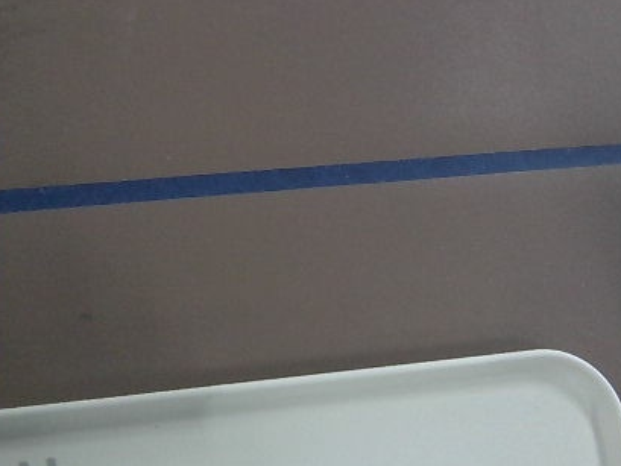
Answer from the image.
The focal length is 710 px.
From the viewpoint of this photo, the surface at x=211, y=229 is 11.8 in away.
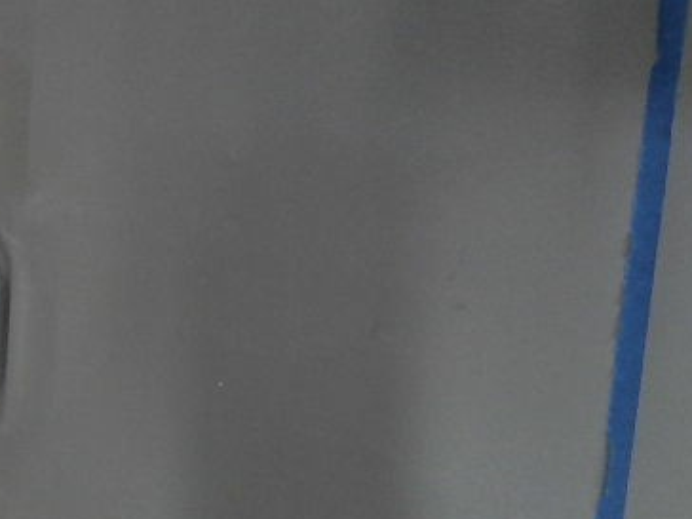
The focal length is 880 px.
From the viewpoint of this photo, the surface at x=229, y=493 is 13.5 in away.
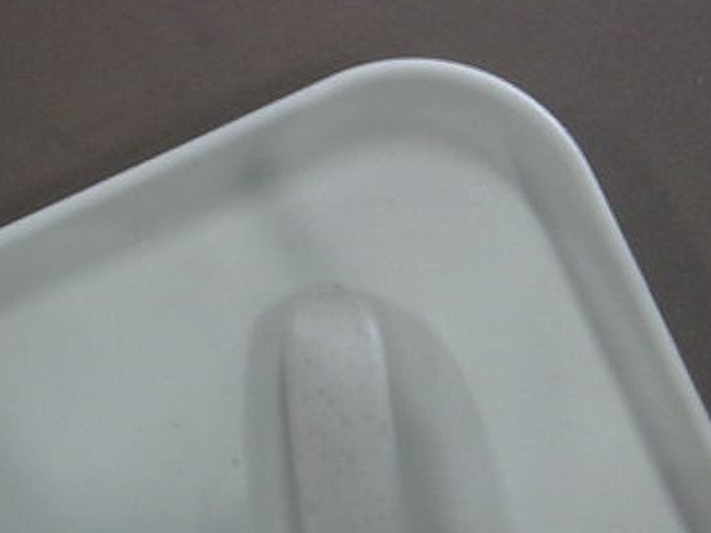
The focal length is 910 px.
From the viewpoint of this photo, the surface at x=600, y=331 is 6.6 in away.
